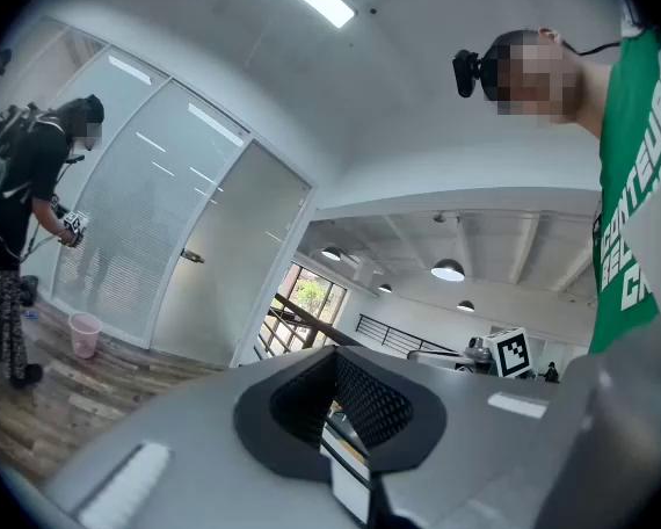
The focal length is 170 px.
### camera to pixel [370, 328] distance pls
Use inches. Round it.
Depth: 258 inches.

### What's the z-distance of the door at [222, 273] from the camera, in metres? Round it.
The door at [222, 273] sits about 1.52 metres away.

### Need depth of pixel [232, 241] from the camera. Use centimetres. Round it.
The camera is 155 centimetres from pixel [232, 241].

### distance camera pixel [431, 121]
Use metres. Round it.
1.46 metres from the camera.

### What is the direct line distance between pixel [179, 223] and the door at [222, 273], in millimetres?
That's roughly 594 millimetres.

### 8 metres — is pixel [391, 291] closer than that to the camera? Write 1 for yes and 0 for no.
1

